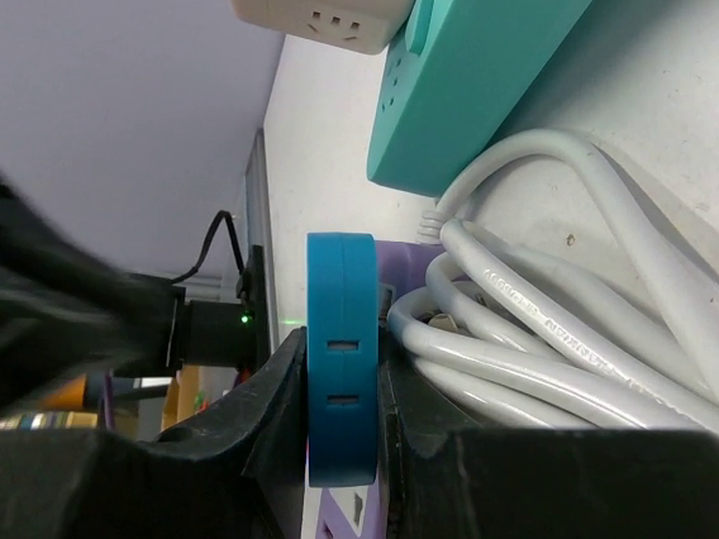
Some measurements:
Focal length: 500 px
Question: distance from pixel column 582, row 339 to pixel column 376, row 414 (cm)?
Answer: 4.6

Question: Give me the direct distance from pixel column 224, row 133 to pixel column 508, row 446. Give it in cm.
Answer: 72.1

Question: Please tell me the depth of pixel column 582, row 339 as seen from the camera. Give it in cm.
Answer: 9.1

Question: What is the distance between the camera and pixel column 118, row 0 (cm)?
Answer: 55.2

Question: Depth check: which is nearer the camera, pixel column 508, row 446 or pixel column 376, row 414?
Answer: pixel column 508, row 446

